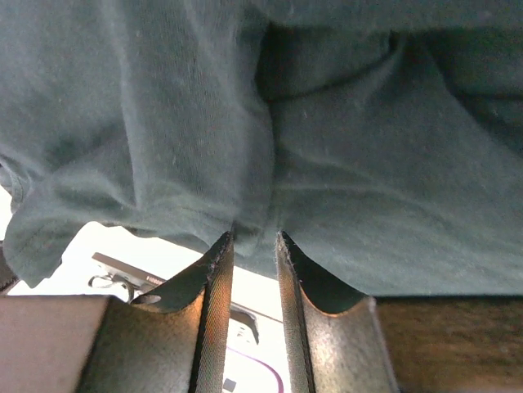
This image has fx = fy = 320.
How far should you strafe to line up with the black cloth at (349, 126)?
Right: 2.4 cm
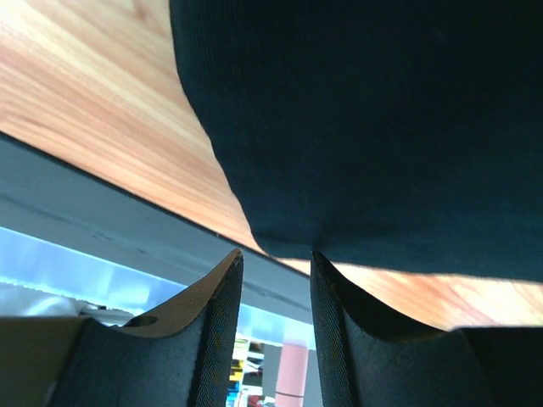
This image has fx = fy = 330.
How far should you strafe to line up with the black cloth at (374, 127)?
Right: 2.4 cm
